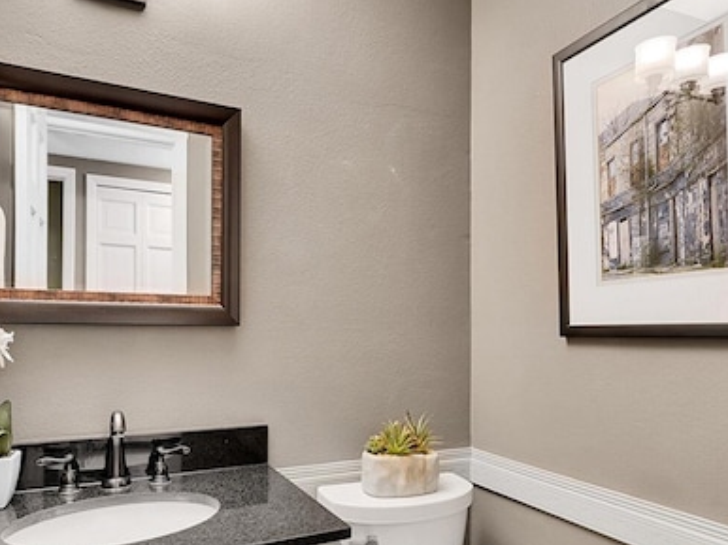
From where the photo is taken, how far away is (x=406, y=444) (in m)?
1.45

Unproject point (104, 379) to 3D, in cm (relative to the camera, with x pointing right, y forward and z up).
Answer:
(-64, 137, -27)

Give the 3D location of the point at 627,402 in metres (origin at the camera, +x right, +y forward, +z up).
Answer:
(0.61, 1.30, -0.31)

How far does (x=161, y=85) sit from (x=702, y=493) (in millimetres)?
1574

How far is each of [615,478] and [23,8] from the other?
177 centimetres

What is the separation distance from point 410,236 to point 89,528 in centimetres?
118

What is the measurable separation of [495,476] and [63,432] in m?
1.20

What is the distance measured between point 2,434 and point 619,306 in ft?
4.57

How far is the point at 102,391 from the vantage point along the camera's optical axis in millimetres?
1363

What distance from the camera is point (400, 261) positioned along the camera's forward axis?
5.85 ft

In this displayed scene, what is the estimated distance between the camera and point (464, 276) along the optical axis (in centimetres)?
189

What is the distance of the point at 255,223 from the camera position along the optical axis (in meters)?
1.58

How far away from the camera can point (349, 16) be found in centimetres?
180

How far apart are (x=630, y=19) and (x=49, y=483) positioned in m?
1.71

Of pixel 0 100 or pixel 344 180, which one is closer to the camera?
pixel 0 100

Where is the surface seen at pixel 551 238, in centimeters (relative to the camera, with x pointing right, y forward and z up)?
(51, 157, 9)

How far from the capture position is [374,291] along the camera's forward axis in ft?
5.68

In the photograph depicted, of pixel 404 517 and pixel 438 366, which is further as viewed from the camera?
pixel 438 366

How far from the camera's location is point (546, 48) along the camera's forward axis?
1.65 m

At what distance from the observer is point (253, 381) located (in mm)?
1533

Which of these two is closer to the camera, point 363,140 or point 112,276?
point 112,276
